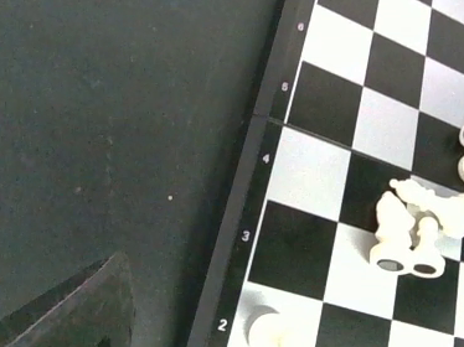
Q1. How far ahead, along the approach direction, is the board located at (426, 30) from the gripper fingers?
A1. The board located at (426, 30): 7.0 inches.

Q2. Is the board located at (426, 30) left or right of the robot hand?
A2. Pretty sure it's right.

